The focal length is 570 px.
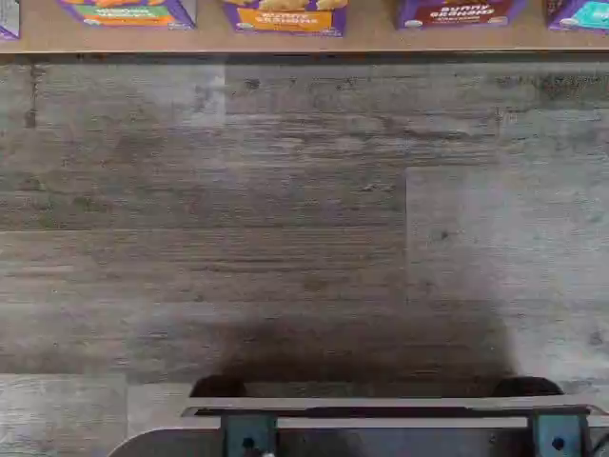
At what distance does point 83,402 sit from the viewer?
804 millimetres

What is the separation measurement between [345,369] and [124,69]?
514 millimetres

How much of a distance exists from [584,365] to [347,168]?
0.42 meters

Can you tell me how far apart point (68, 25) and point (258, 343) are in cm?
47.7

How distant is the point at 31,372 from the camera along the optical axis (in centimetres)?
80.5

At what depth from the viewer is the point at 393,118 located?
0.79 metres

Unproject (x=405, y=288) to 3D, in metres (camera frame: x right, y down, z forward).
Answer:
(0.128, 0.067, 0.789)

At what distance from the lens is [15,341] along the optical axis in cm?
80.5

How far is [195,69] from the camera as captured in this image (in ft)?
2.60

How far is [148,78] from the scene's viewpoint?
795 mm

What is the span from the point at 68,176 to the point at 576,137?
2.284ft

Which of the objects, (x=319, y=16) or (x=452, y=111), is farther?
(x=452, y=111)

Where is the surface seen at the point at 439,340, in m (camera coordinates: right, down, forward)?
(0.173, 0.139, 0.788)

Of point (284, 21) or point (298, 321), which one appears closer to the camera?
point (284, 21)

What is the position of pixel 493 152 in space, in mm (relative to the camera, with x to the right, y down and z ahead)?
(246, -117, 785)

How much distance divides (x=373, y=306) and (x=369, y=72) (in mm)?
320

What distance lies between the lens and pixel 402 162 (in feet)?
2.58

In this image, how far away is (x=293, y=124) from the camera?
0.79m

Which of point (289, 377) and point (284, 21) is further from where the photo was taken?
point (289, 377)

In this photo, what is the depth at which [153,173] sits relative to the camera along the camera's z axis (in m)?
0.80
